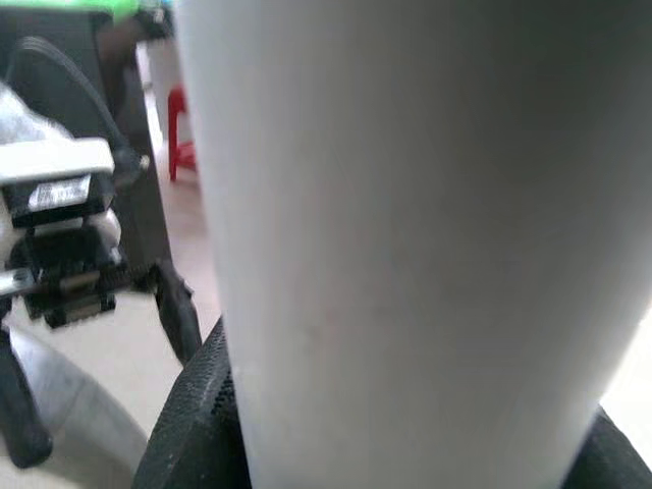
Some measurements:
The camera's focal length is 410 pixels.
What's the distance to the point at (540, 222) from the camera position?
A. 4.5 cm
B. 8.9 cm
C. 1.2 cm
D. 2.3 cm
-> A. 4.5 cm
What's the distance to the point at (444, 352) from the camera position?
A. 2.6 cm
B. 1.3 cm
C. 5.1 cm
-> C. 5.1 cm
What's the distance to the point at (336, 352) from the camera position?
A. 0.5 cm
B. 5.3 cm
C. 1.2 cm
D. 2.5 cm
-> B. 5.3 cm
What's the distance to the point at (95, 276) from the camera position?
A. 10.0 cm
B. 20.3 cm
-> B. 20.3 cm
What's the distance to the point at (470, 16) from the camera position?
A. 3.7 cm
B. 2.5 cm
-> A. 3.7 cm
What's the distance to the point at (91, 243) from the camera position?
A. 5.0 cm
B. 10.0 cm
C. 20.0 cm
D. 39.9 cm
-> C. 20.0 cm
